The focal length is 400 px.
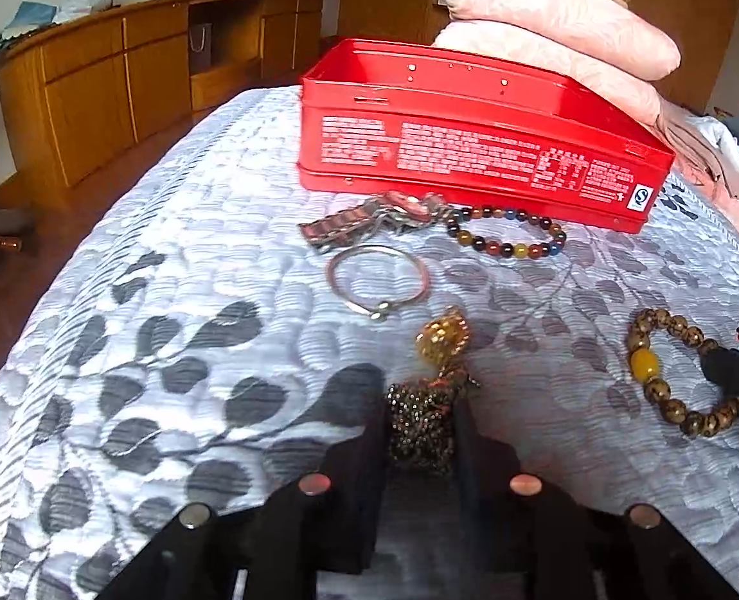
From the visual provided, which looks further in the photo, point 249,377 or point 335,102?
point 335,102

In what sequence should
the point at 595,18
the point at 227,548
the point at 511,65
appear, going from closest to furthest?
the point at 227,548 < the point at 511,65 < the point at 595,18

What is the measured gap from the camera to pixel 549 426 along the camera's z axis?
12.7 centimetres

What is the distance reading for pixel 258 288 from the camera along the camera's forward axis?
0.169 m

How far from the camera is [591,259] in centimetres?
20.5

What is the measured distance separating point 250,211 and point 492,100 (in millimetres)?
312

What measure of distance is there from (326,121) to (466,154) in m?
0.080

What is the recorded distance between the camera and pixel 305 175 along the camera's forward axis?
0.228 metres

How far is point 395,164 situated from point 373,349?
11.9cm

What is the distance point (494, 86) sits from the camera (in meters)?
0.372

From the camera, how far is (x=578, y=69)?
77.3 centimetres

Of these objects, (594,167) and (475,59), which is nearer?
(594,167)

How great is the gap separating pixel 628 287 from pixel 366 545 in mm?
202

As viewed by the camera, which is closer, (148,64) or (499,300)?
(499,300)

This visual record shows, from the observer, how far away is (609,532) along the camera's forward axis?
58mm

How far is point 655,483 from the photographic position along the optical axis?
0.348 ft

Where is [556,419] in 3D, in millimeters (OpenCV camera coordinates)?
(68, 44, 129)

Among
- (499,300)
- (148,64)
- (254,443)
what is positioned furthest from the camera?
(148,64)

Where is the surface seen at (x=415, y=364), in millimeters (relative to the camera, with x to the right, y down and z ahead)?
(17, 24, 145)

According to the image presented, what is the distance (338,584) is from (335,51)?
351 millimetres

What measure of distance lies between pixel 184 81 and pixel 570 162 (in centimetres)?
185.6

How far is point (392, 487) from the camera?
0.110m

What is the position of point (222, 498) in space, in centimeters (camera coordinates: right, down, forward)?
(-4.6, 5.8, 10.2)
